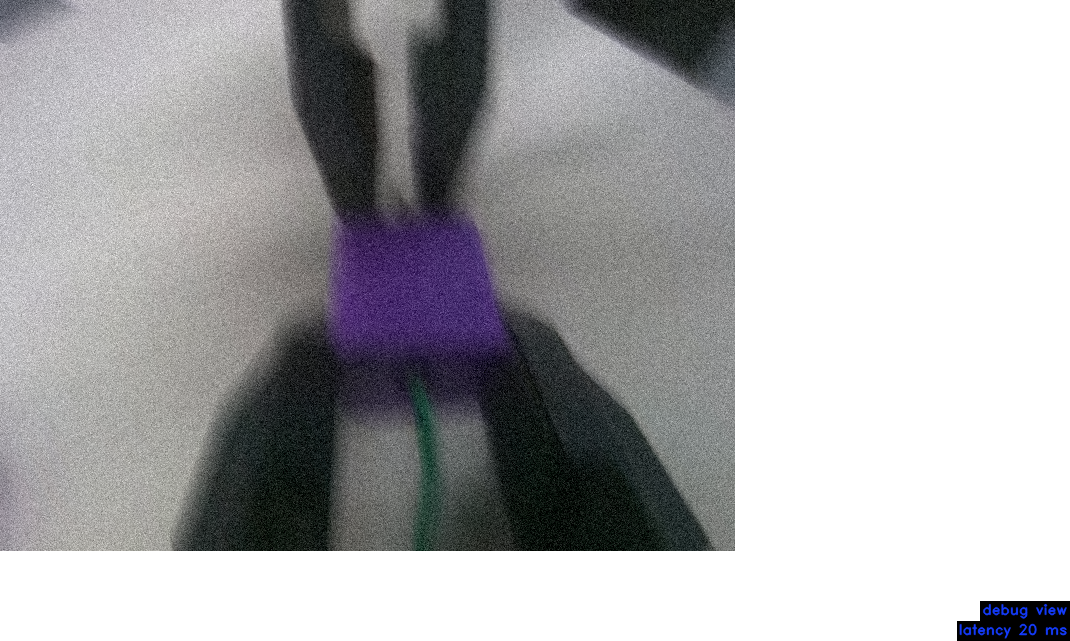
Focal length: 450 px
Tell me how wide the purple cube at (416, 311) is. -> 2.8 centimetres
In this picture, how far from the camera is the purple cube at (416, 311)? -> 7.6 centimetres
